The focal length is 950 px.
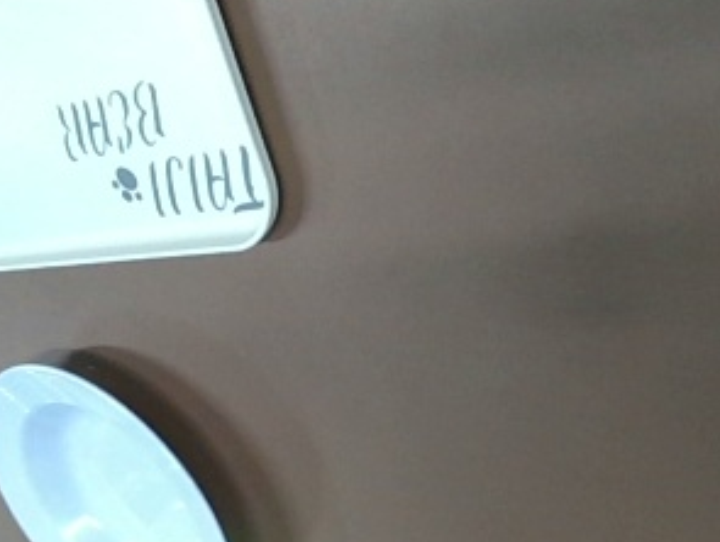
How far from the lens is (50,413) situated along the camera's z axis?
2.003ft

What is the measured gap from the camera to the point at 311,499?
0.536 metres

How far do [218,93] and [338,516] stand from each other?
241mm

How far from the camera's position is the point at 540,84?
0.355m

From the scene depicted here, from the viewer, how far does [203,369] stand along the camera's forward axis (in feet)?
1.780

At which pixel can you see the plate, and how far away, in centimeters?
(111, 506), 65.4 centimeters

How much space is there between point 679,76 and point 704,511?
0.604 feet

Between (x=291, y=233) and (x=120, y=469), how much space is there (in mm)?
259

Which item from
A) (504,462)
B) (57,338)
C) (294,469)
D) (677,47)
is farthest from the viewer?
(57,338)

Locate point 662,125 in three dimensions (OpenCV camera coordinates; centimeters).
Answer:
(10.7, -5.1, 33.3)

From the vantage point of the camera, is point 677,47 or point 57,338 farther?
point 57,338

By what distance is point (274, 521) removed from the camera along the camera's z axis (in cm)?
56.6

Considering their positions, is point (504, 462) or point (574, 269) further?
point (504, 462)

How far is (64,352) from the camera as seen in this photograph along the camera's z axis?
61.9 centimetres

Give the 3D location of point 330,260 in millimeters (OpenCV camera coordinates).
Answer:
(-13, -4, 451)

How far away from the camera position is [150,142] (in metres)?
0.483

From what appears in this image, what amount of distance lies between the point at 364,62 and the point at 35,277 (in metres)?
0.301

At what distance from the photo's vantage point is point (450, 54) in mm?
371
